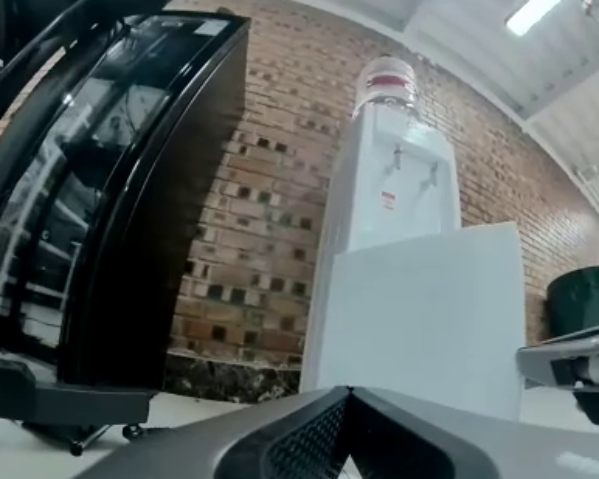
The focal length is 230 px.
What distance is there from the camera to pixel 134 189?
1.205 feet

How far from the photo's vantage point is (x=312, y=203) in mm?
882

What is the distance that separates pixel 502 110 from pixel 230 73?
8.060 feet

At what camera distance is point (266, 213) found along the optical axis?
835 millimetres

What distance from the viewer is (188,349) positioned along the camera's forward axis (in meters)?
0.644

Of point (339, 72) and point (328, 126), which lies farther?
point (339, 72)

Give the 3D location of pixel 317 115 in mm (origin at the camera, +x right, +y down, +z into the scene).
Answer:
(66, -570, 1038)

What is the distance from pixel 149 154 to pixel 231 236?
42.3 centimetres

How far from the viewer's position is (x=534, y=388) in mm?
733

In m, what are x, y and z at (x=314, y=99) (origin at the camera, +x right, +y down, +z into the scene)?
(0.050, -0.669, 1.069)

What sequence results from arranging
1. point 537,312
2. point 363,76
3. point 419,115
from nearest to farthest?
point 419,115
point 363,76
point 537,312

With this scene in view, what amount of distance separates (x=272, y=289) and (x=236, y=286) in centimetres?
11.4

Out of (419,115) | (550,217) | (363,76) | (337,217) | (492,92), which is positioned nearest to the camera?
(337,217)

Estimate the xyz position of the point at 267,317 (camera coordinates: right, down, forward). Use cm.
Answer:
(-10.6, 24.2, 71.9)

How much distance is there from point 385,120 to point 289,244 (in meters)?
0.484

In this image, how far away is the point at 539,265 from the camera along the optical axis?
108.8 cm

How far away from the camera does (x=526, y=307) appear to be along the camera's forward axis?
948 mm

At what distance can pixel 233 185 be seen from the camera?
0.848 metres

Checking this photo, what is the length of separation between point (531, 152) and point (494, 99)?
634 millimetres

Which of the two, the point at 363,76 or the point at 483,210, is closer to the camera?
the point at 363,76

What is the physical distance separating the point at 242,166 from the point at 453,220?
28.68 inches

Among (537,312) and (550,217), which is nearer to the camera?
(537,312)

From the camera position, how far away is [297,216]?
853 mm
